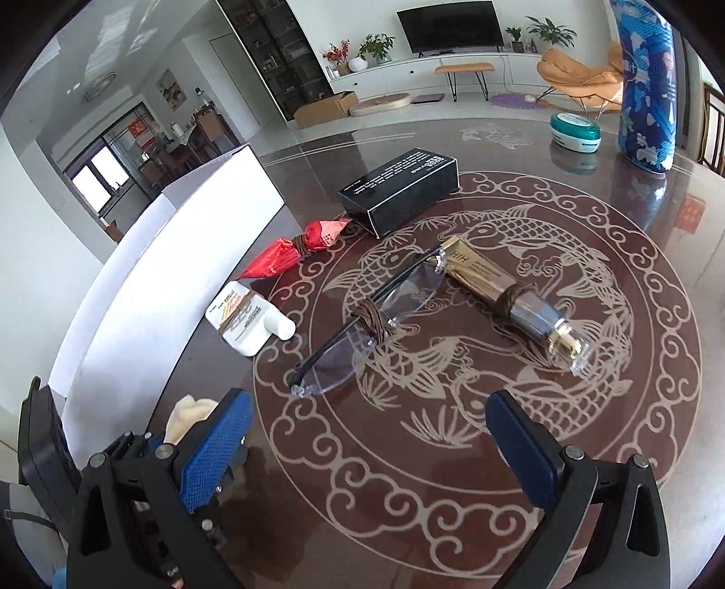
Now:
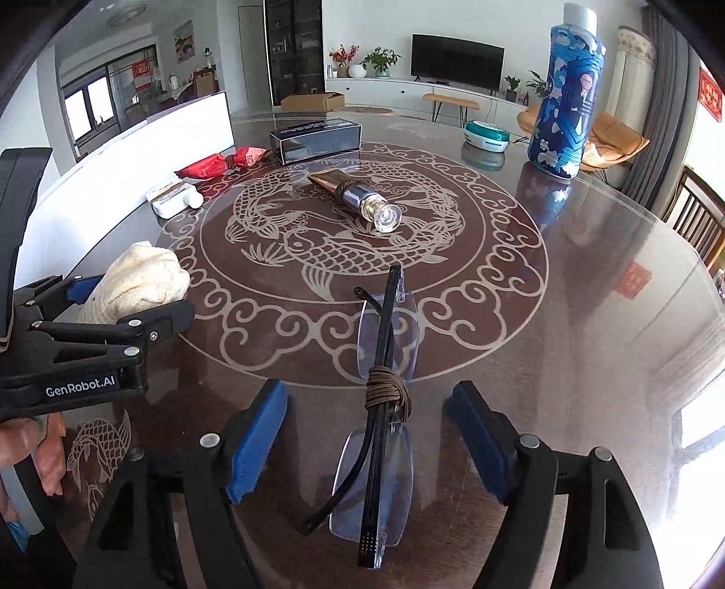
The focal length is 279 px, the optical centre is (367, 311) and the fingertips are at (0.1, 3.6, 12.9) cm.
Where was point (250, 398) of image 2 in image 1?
out of view
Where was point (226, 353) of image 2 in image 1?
[441, 563]
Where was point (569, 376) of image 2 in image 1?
out of view
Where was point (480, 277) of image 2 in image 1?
[659, 395]
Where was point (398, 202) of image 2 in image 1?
[561, 293]
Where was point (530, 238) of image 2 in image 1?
[682, 307]
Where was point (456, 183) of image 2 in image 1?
[595, 231]
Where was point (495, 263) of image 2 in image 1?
[666, 366]
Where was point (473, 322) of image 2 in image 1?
[656, 456]
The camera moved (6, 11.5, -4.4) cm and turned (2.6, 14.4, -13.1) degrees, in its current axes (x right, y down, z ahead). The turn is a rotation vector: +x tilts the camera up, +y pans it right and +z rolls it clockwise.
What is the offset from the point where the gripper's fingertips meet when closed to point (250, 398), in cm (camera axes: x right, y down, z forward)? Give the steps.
Same point in image 1: out of view, so can't triangulate
Depth by eye ≈ 12.2 cm
Right of the camera ≈ -5.7 cm
Down from the camera ≈ 4.2 cm
From the fingertips = (right, down, depth) − fingertips = (-5.7, 4.2, 12.2) − (0.1, 3.6, 12.9) = (-5.8, 0.6, -0.7) cm
Is that point where the fingertips would close? no
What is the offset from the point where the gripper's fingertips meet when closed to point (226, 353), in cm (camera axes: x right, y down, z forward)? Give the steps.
Same point in image 1: (441, 563)
Lens distortion: too large to triangulate
Depth by eye ≈ 13.6 cm
Right of the camera ≈ -7.6 cm
Down from the camera ≈ 2.3 cm
From the fingertips = (right, down, depth) − fingertips = (-7.6, 2.3, 13.6) − (0.1, 3.6, 12.9) = (-7.7, -1.3, 0.7) cm
Is that point where the fingertips would close? no
